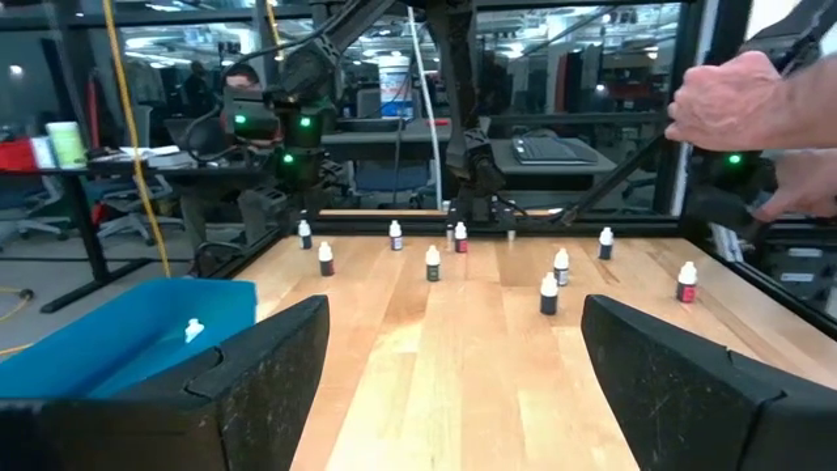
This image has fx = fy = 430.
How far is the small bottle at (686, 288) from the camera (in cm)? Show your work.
Physical size ~ 4.7 cm
Endpoints: (686, 263), (686, 302)
Apparent size = 302 - 263 = 39 px
Distance = focal length * physical size / apparent size = 430 * 4.7 / 39 = 51.8 cm
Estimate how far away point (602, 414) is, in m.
0.337
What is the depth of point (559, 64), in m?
2.723
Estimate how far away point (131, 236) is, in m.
3.069
